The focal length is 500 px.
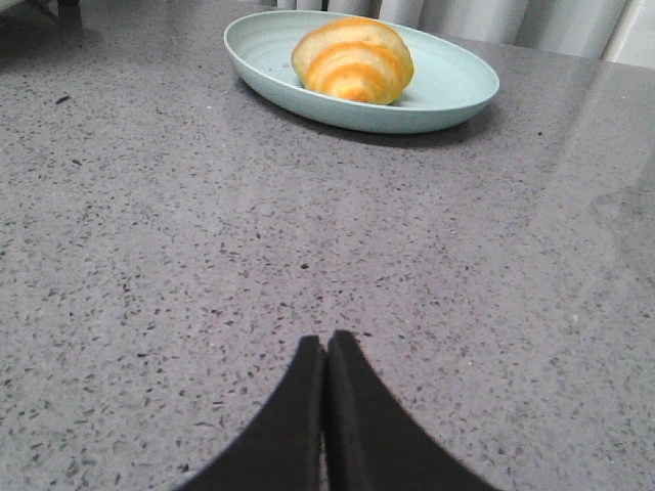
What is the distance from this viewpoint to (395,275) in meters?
0.220

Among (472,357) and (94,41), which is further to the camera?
(94,41)

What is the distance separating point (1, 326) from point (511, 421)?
0.173 meters

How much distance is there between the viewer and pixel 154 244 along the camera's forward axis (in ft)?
0.694

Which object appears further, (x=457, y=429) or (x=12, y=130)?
(x=12, y=130)

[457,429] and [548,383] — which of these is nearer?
[457,429]

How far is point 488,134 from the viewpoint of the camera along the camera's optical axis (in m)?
0.362

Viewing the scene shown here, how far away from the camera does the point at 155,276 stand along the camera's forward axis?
7.75 inches

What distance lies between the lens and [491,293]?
22.1cm

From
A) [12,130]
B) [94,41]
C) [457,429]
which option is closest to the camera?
[457,429]

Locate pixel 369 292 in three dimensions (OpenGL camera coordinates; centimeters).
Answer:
(1.6, -2.4, -21.0)

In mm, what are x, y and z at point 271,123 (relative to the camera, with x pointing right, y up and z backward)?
(-38, 72, -322)

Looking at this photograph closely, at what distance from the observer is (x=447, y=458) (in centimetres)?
6.8

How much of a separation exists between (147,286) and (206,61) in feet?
0.826

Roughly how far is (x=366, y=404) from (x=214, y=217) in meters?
0.166

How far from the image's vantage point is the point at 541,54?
1.870 ft

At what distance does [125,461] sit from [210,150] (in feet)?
0.589

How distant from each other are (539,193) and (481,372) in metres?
0.155

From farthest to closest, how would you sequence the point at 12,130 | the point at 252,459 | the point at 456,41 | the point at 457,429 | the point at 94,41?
the point at 456,41 → the point at 94,41 → the point at 12,130 → the point at 457,429 → the point at 252,459

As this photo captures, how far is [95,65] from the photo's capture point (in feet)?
1.148

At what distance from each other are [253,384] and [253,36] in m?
0.323

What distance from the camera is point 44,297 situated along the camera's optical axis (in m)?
0.180

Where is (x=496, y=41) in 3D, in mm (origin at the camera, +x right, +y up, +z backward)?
(195, 228, -595)
